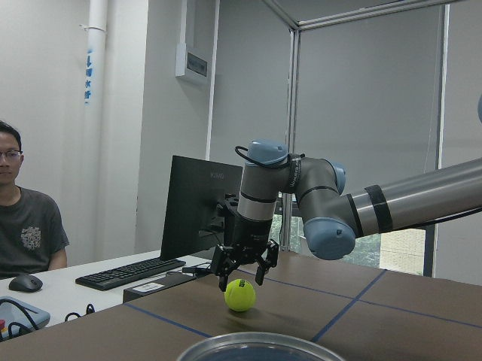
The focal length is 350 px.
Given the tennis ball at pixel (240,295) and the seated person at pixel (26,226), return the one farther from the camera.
The seated person

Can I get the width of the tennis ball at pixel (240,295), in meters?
0.069 m

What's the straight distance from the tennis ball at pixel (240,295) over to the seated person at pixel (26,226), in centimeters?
119.7 cm

